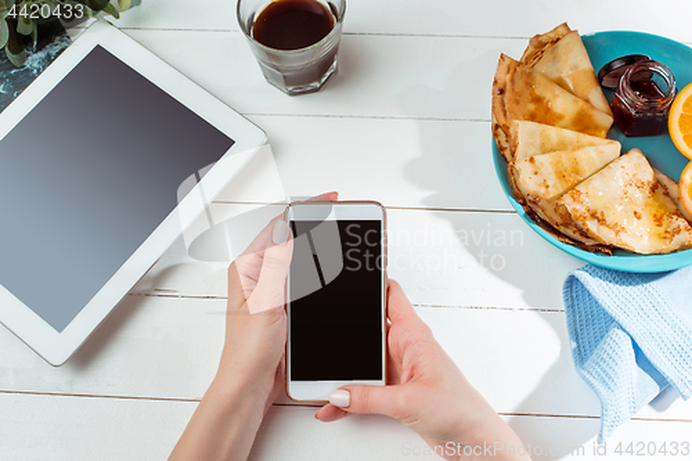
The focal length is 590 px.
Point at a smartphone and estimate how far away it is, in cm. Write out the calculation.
Pixel: (335, 298)
Edges: (327, 399), (341, 202)
Apparent span = √((341 - 327)² + (399 - 202)²) = 197 px
True span ≈ 13.7 cm
Depth = focal length · true span / apparent span = 590 · 13.7 / 197 = 41.0 cm
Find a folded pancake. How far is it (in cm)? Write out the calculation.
Pixel: (539, 104)
Edges: (493, 92), (611, 123)
Apparent span = √((611 - 493)² + (123 - 92)²) = 122 px
True span ≈ 8.7 cm
Depth = focal length · true span / apparent span = 590 · 8.7 / 122 = 42.1 cm
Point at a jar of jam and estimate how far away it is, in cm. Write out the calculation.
Pixel: (644, 98)
Edges: (629, 136), (656, 61)
Apparent span = √((656 - 629)² + (136 - 61)²) = 80 px
True span ≈ 5.7 cm
Depth = focal length · true span / apparent span = 590 · 5.7 / 80 = 42.0 cm
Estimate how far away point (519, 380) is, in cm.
41.5
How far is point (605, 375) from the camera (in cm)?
38.8
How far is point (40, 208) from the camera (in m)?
0.43
